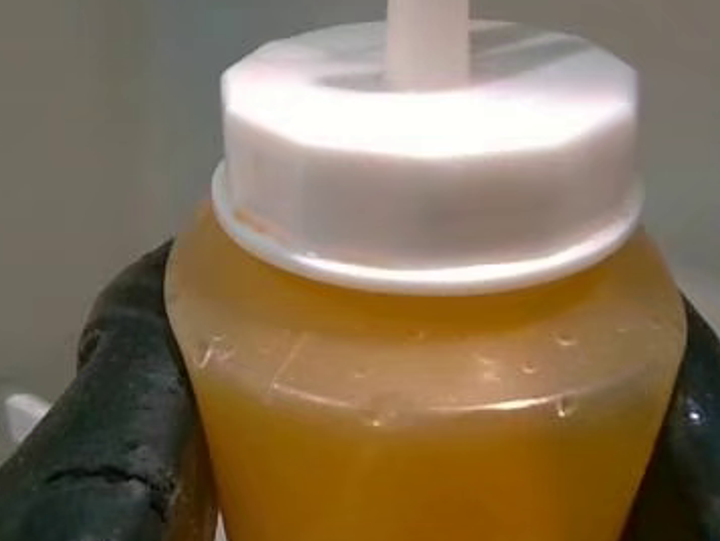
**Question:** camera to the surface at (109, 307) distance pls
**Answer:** roughly 3 in

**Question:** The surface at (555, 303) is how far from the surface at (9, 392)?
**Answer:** roughly 9 in

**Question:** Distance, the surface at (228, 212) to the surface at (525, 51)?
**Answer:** roughly 1 in

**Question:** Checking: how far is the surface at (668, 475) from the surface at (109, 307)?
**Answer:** roughly 2 in

